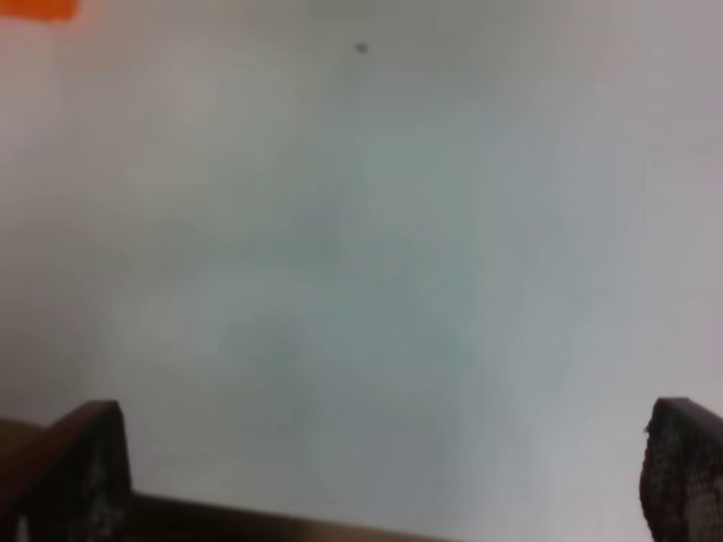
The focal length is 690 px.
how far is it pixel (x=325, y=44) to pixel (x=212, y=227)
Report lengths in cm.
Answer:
Best guess: 12.0 cm.
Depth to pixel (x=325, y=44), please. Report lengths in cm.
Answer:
I'd estimate 38.6 cm.
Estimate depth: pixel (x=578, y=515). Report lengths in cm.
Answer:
That's 33.8 cm.
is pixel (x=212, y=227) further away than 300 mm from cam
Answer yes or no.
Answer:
Yes
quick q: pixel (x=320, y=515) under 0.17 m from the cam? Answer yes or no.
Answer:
No
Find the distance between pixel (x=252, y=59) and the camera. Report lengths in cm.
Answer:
Depth: 38.4 cm.
